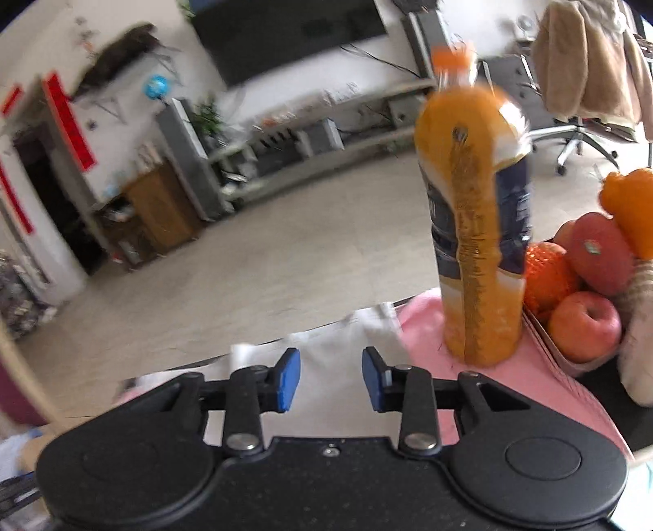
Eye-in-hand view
Prompt: What's the distance between the spot at pixel (326, 266) and the spot at pixel (538, 256), in m?
Response: Just about 0.97 m.

Prompt: Which sits closer to the camera, the spot at pixel (134, 328) or the spot at pixel (538, 256), in this frame?
Response: The spot at pixel (538, 256) is closer.

Prompt: Need depth of the spot at pixel (264, 219) from the camera. (Unit: m)
Response: Somewhere near 1.83 m.

Prompt: How far are the spot at pixel (264, 219) and the spot at pixel (205, 263) from each other, in m?
Response: approx 0.45 m

Prompt: Work out how far the spot at pixel (409, 271) is from the camera's viewpoint. (Unit: m)
Response: Its depth is about 1.03 m.

Prompt: What is the distance between the camera and the spot at pixel (455, 391), in m?
Response: I'd estimate 0.08 m.

Prompt: distance camera the spot at pixel (205, 263)
(Unit: m)
Response: Roughly 1.66 m.

